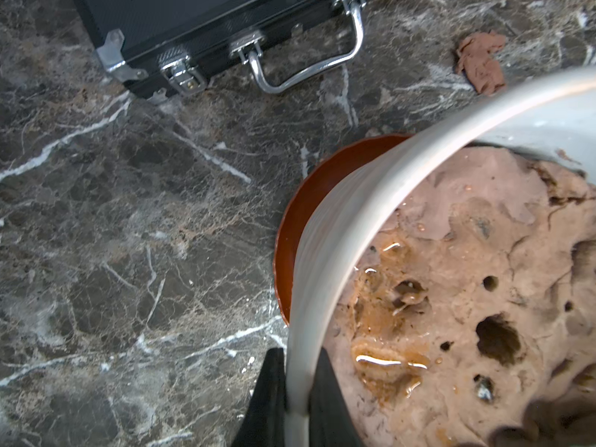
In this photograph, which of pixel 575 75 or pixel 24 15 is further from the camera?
pixel 24 15

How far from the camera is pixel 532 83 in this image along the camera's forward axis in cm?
6.8

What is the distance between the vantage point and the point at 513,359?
0.391 feet

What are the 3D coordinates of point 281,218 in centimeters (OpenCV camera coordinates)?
(-1.6, -0.5, 24.1)

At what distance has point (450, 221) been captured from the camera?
11.5cm

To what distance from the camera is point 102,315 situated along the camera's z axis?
244 millimetres

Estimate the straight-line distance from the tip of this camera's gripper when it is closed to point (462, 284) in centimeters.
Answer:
8.3

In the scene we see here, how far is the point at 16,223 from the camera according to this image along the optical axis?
0.775ft

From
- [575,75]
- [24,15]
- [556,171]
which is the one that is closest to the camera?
[575,75]

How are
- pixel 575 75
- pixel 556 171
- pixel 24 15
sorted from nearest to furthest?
pixel 575 75 → pixel 556 171 → pixel 24 15

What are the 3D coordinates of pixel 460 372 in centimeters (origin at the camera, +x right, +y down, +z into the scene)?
(7.7, 6.5, 11.9)

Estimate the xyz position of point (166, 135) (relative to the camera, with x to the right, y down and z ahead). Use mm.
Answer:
(-124, -78, 234)

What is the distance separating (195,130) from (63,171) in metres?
0.129

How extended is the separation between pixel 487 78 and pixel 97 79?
14.43 inches

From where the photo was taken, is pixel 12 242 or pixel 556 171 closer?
pixel 556 171

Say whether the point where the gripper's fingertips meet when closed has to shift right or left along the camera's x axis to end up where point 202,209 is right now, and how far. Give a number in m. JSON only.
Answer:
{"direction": "left", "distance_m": 0.092}

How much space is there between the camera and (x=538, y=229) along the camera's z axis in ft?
0.381

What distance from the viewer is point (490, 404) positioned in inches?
4.68

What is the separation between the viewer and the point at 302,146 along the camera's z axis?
23.7 cm

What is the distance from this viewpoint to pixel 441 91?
9.28 inches

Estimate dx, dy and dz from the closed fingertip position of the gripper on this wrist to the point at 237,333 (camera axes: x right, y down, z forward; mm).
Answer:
(-59, 52, 151)

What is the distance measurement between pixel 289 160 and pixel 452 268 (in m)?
0.164

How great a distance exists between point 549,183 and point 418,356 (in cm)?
9.6

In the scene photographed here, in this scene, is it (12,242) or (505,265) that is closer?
(505,265)

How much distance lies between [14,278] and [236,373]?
0.228m

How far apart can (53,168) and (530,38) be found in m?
0.467

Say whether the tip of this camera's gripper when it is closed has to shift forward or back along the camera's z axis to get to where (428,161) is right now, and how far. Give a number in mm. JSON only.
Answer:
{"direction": "back", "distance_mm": 29}
